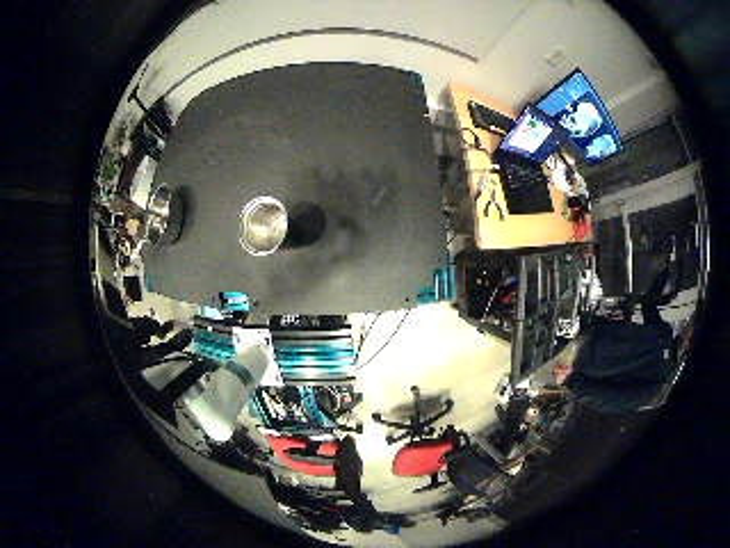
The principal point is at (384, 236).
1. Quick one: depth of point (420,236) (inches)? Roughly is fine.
17 inches
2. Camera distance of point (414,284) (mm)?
414 millimetres
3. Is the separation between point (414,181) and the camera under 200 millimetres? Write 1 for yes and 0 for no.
0
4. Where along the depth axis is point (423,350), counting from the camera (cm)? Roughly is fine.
119 centimetres
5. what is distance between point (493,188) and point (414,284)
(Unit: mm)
428 millimetres
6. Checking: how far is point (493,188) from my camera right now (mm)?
540 millimetres
